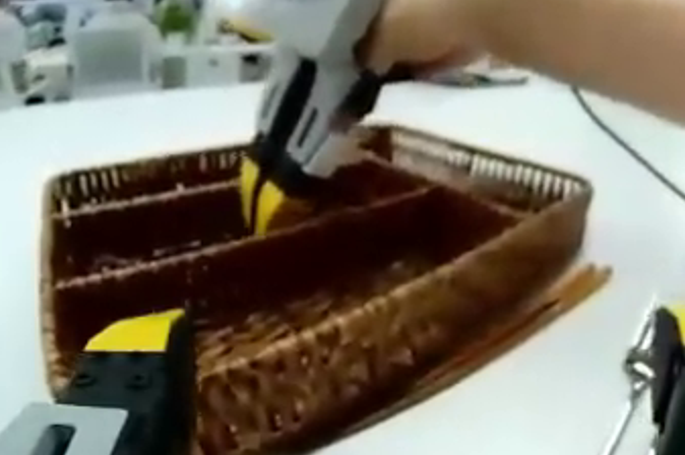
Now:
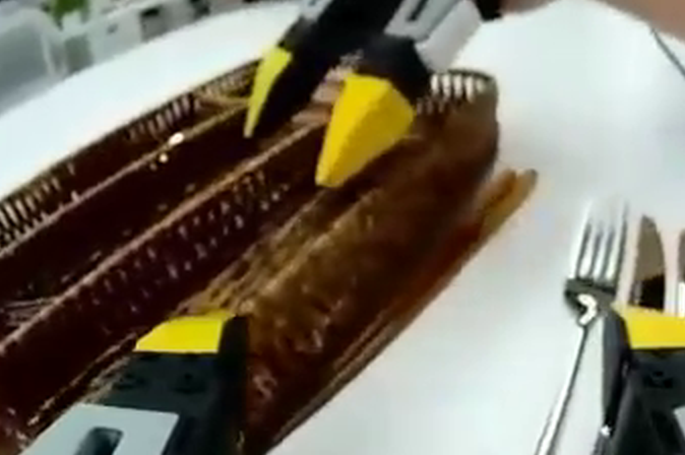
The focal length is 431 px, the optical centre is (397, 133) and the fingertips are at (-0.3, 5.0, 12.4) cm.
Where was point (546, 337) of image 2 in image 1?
[604, 394]
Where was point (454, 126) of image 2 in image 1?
[547, 216]
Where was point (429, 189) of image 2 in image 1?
[526, 258]
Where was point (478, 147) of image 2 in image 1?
[566, 236]
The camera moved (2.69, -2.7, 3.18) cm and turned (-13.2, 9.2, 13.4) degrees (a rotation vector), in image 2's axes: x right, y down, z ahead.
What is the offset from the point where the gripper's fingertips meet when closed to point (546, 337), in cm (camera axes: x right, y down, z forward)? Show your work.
In image 1: (604, 394)
Lens distortion: too large to triangulate
Estimated depth: about 15.8 cm
Right of the camera: about 6.2 cm
Down from the camera: about 8.5 cm
Offset = (right, down, depth) - fingertips = (6.2, 8.5, 15.8) - (-0.3, 5.0, 12.4) = (6.5, 3.5, 3.4) cm
If I closed now, would that point be between the fingertips? no
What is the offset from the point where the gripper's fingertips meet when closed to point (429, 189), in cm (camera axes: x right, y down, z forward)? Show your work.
In image 1: (526, 258)
Lens distortion: too large to triangulate
Estimated depth: about 21.4 cm
Right of the camera = (x - centre x) * depth / focal length = (429 - 397) * 21.4 / 431 = 1.6 cm
Down from the camera = (y - centre y) * depth / focal length = (189 - 133) * 21.4 / 431 = 2.8 cm
Offset = (right, down, depth) - fingertips = (1.6, 2.8, 21.4) - (-0.3, 5.0, 12.4) = (1.9, -2.2, 9.0) cm
If I closed now, would that point be between the fingertips? no
